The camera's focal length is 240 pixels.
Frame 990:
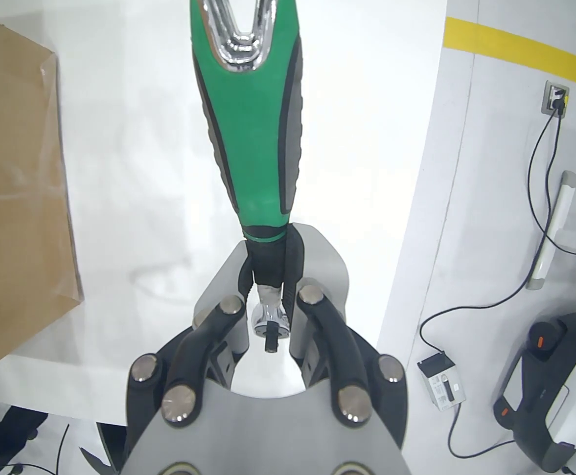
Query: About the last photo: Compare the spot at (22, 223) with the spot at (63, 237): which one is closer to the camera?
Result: the spot at (22, 223)
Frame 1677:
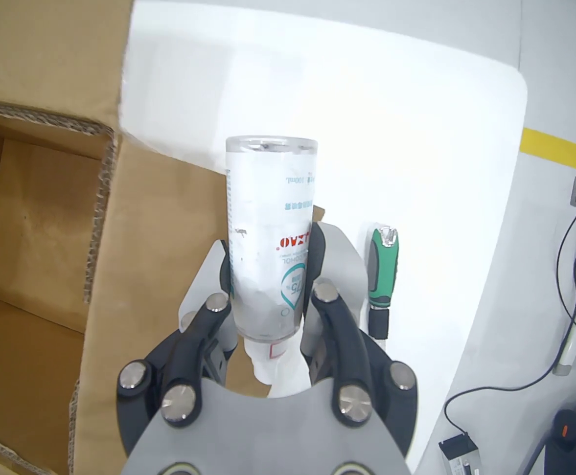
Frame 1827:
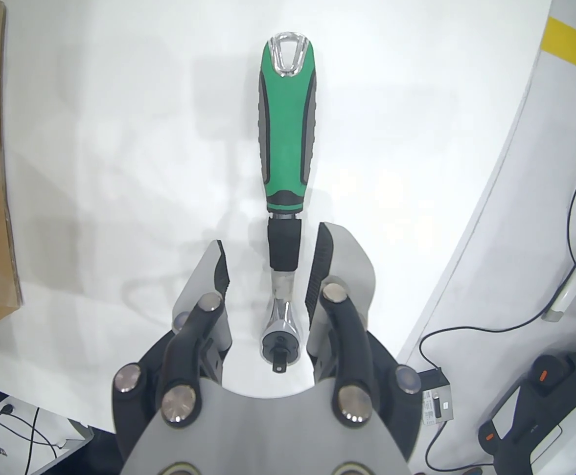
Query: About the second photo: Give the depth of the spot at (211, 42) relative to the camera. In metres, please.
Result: 0.24 m
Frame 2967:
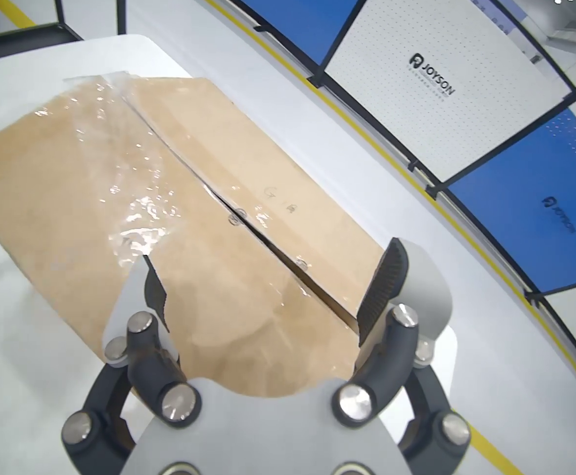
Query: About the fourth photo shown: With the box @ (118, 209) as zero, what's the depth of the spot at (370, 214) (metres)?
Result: 1.47 m
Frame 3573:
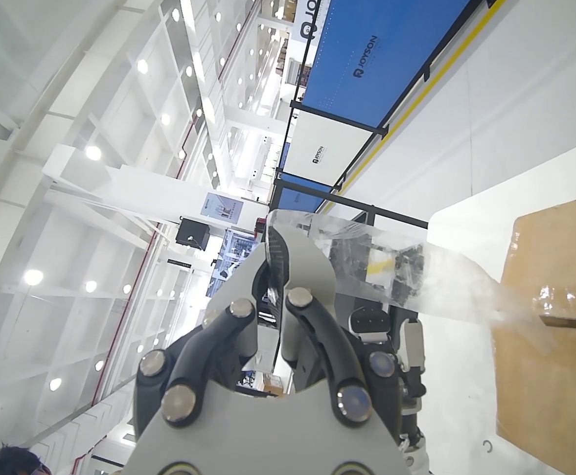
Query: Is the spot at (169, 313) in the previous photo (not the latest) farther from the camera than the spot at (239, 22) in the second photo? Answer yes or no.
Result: no
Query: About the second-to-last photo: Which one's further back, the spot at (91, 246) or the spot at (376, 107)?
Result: the spot at (376, 107)
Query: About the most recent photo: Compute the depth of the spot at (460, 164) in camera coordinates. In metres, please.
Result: 1.44 m
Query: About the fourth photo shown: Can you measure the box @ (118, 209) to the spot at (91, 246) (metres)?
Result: 0.03 m
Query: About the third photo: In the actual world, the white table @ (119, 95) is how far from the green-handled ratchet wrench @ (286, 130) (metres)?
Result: 0.11 m
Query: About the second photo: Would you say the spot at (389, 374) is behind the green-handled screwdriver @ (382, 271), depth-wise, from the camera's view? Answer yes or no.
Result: no
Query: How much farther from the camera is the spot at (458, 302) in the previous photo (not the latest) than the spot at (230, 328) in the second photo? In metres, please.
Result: 1.56 m
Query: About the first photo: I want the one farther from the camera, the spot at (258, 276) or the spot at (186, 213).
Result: the spot at (186, 213)
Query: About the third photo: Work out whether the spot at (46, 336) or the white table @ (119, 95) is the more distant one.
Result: the spot at (46, 336)
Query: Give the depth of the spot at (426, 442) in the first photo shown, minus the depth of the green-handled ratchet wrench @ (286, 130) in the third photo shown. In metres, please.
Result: 0.97 m
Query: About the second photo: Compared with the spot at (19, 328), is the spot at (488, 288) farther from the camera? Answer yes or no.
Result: yes
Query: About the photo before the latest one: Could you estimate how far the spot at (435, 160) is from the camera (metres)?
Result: 2.06 m
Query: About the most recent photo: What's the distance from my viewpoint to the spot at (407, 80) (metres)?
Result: 2.14 m
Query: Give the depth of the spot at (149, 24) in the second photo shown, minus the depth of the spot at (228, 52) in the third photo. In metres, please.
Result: 0.12 m
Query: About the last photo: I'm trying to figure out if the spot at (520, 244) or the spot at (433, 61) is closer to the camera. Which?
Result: the spot at (520, 244)
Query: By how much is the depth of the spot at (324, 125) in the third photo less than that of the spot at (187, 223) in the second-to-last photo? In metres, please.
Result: 0.03 m
